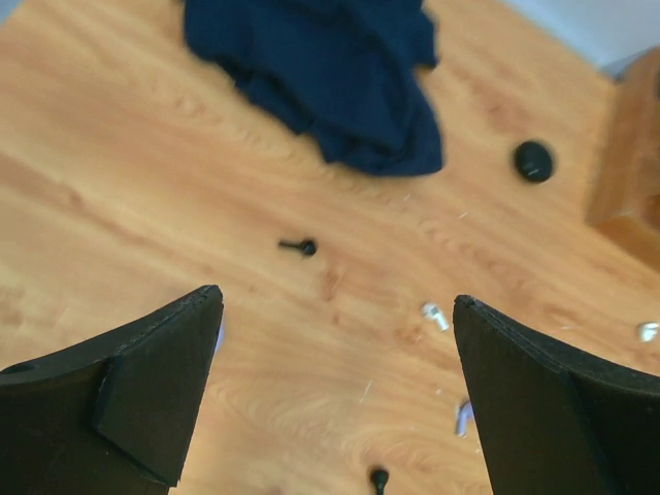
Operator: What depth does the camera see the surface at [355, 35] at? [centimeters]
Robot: around 33.8 centimeters
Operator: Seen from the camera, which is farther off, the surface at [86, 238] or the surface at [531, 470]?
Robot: the surface at [86, 238]
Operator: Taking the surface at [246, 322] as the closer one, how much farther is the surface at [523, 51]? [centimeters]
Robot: around 16.6 centimeters
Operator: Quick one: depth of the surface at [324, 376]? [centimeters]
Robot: around 33.4 centimeters
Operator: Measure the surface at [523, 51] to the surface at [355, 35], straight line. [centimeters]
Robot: around 27.0 centimeters
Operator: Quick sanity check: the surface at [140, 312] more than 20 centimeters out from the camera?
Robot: yes
